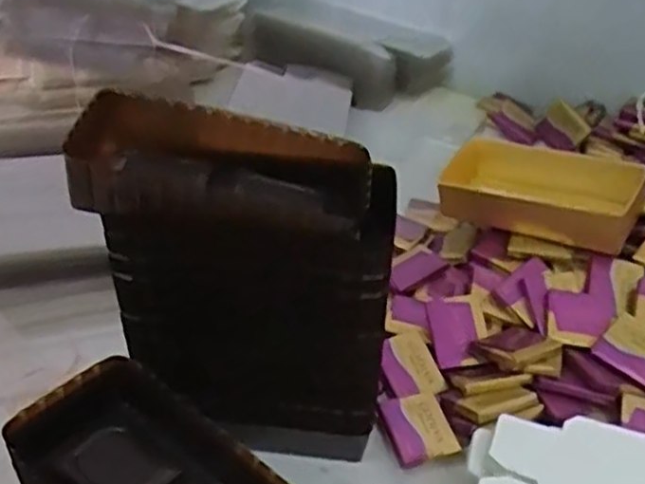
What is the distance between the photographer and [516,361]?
0.388 m

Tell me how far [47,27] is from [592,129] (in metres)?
0.459

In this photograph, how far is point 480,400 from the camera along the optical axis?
1.248ft

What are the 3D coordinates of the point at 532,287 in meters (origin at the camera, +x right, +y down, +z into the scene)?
(0.122, 0.026, 0.431)

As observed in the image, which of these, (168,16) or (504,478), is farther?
(168,16)

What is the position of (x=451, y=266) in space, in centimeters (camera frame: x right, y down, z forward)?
(8.0, 1.5, 46.3)

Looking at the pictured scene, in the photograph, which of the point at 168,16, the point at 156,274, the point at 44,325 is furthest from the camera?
the point at 168,16

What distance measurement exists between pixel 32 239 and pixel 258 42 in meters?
0.313

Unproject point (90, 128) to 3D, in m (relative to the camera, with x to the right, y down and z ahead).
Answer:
(-0.092, -0.045, 0.292)

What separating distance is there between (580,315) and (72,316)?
0.295 meters

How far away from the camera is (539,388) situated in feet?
1.262

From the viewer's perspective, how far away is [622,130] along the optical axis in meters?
0.572

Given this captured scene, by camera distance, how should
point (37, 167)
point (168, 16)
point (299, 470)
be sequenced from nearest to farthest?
point (299, 470) → point (37, 167) → point (168, 16)

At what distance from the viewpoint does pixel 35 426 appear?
0.275 m

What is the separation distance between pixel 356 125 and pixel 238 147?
0.350 metres

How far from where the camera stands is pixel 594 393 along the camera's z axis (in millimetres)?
381

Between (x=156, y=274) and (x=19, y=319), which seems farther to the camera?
(x=19, y=319)

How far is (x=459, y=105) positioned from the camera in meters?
0.642

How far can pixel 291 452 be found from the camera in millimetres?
362

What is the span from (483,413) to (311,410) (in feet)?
0.300

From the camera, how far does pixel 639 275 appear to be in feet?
1.434

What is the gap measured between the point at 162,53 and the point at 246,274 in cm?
34.2
